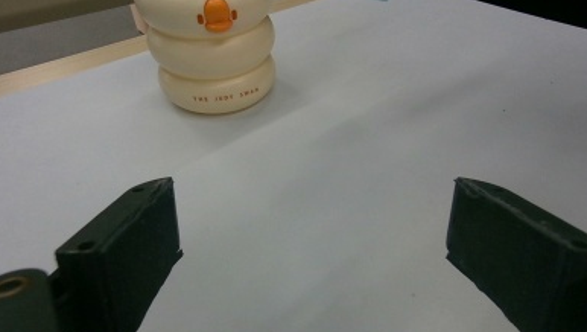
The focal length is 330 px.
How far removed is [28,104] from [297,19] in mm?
314

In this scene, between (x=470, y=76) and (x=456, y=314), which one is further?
(x=470, y=76)

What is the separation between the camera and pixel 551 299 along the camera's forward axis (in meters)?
0.066

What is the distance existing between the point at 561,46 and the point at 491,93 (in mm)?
151

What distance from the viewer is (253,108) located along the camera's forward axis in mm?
294

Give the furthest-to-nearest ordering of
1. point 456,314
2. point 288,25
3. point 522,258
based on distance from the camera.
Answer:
point 288,25
point 456,314
point 522,258

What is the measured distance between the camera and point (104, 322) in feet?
0.208

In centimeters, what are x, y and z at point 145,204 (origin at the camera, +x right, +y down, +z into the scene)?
(-3.6, 0.9, 7.9)

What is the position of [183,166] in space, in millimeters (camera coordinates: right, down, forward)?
(-82, 1, 242)

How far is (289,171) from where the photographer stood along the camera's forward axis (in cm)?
24.1

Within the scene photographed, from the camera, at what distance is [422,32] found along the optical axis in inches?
16.01

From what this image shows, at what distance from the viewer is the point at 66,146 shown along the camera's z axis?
255 mm

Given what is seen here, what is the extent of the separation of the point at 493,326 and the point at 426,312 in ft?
0.108

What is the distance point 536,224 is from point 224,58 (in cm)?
22.1

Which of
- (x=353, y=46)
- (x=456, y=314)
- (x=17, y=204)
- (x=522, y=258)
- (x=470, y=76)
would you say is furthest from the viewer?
(x=353, y=46)

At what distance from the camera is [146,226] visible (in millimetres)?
77

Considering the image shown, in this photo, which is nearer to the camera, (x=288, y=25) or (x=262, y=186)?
(x=262, y=186)

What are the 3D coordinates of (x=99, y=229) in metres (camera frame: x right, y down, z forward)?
(-0.041, 0.013, 0.069)

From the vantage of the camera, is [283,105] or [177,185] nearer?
[177,185]

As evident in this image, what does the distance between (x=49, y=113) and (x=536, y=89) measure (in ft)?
1.473

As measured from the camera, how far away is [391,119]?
0.937ft

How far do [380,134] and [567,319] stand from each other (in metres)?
0.214

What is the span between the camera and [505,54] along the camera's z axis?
1.207 ft
